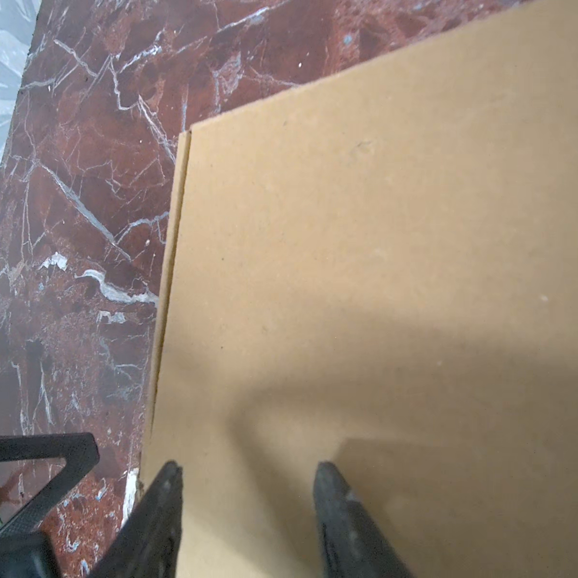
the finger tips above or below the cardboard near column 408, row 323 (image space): below
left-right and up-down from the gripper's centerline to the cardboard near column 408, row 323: right by 0.05 m, up by 0.04 m
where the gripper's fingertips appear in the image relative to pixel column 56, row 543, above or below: above
